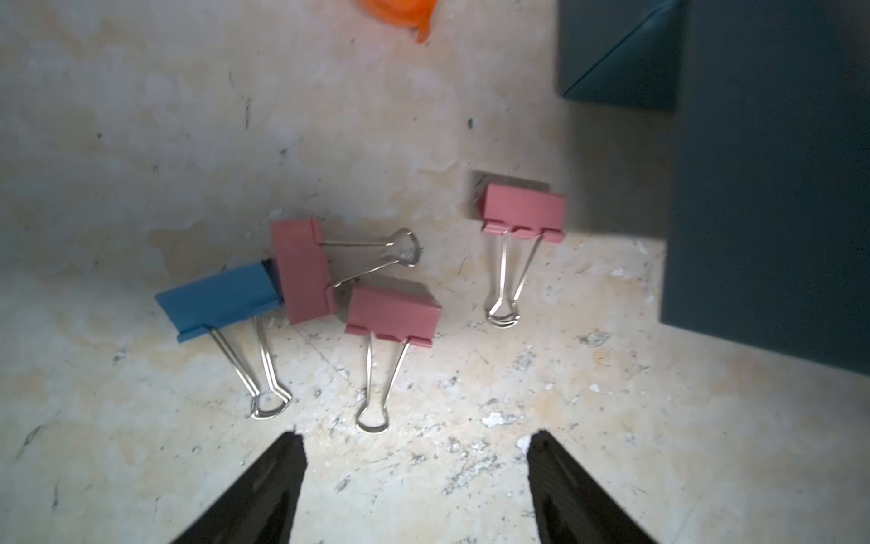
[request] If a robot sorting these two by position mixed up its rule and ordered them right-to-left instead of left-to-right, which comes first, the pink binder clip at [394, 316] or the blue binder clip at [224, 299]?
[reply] The pink binder clip
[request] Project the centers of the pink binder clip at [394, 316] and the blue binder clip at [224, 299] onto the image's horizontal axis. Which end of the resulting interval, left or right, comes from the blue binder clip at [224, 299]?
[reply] Left
